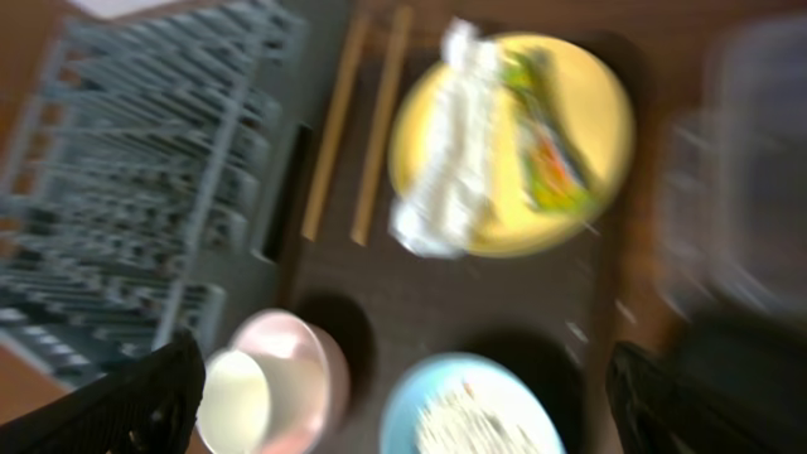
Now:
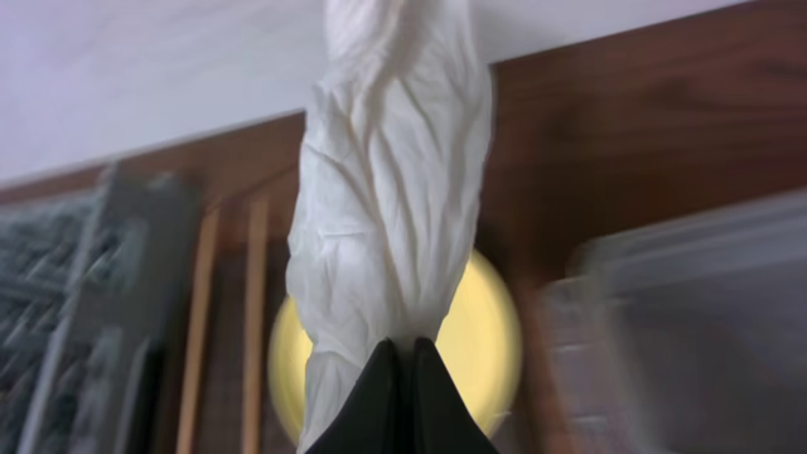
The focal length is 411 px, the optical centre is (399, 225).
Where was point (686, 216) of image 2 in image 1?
out of view
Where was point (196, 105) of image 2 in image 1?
out of view
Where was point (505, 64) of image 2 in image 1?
out of view
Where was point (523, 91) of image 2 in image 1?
out of view
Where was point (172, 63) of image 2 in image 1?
out of view
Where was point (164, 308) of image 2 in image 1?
[314, 98]
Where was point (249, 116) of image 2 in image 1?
out of view
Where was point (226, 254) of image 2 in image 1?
[368, 61]
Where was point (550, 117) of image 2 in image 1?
out of view
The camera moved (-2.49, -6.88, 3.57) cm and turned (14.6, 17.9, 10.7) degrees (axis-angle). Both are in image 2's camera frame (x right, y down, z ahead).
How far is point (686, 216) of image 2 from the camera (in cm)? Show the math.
In image 1: out of view, so can't triangulate
Depth by eye ≈ 29.6 cm
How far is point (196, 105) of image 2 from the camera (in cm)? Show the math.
In image 1: out of view, so can't triangulate
Depth by eye ≈ 44.3 cm
